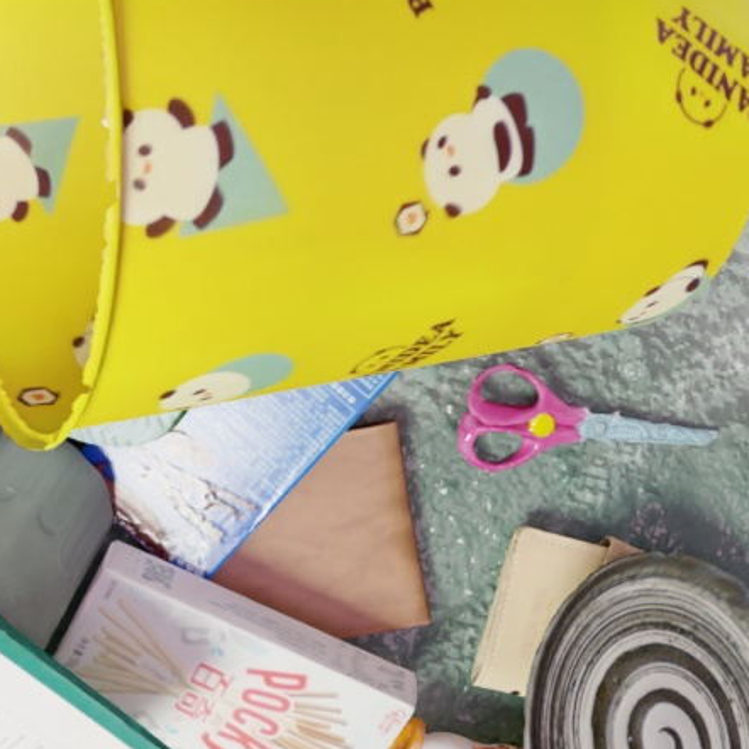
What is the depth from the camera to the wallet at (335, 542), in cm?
74.9
